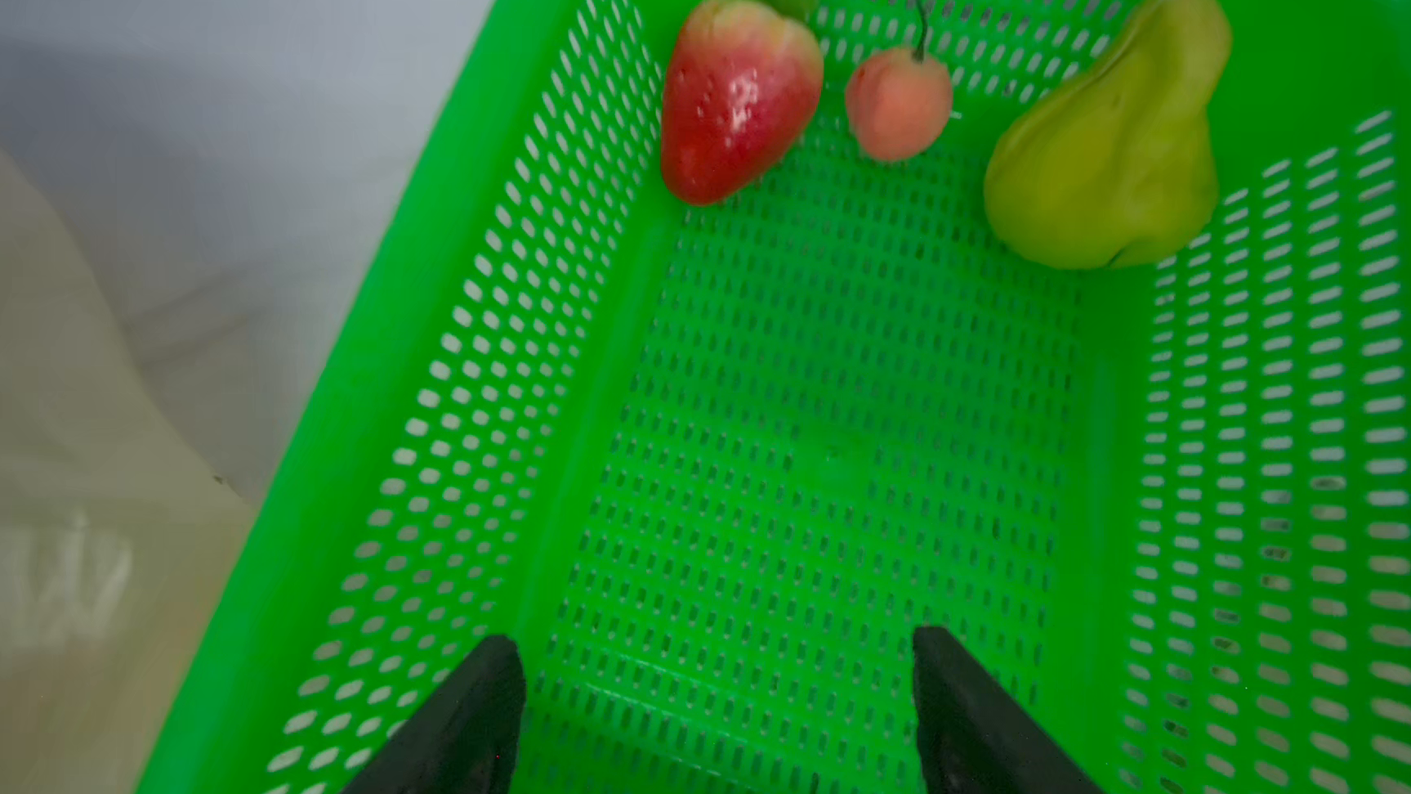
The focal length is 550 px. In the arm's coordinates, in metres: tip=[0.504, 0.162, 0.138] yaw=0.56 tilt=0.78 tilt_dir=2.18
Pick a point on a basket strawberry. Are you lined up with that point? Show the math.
Basket strawberry: pixel (736, 100)
Spot straight below the gripper: (716, 593)
Gap right in the picture ≈ 0.009 m
Gap up in the picture ≈ 0.158 m
Picture right, in the arm's axes = (cos(yaw), sin(yaw)) = (cos(0.56), sin(0.56)) = (0.847, 0.531)
Picture up, in the arm's axes = (-sin(yaw), cos(yaw)) = (-0.531, 0.847)
Move = gap right × picture right + gap up × picture up = 0.009 × (0.847, 0.531) + 0.158 × (-0.531, 0.847) = (-0.076, 0.139) m
New position = tip + move = (0.504, 0.162) + (-0.076, 0.139) = (0.428, 0.301) m
Length of the move = √((-0.076)² + 0.139²) = 0.158 m
Lined up (within 0.02 m)? 0.158 ≥ 0.02, so no
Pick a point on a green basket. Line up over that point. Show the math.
Green basket: pixel (458, 345)
Spot straight below the gripper: (716, 593)
Gap right in the picture ≈ -0.069 m
Gap up in the picture ≈ 0.065 m
Picture right, in the arm's axes = (cos(yaw), sin(yaw)) = (cos(0.56), sin(0.56)) = (0.847, 0.531)
Picture up, in the arm's axes = (-sin(yaw), cos(yaw)) = (-0.531, 0.847)
Move = gap right × picture right + gap up × picture up = -0.069 × (0.847, 0.531) + 0.065 × (-0.531, 0.847) = (-0.093, 0.018) m
New position = tip + move = (0.504, 0.162) + (-0.093, 0.018) = (0.411, 0.180) m
Length of the move = √((-0.093)² + 0.018²) = 0.095 m
Lined up before the move (within 0.02 m)? 0.095 ≥ 0.02, so no
